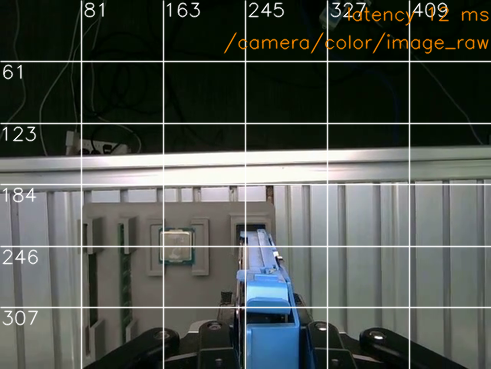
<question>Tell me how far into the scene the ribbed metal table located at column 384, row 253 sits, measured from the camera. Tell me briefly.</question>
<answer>That's 341 mm.</answer>
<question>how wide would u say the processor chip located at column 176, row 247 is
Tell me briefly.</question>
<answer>34 mm, roughly.</answer>
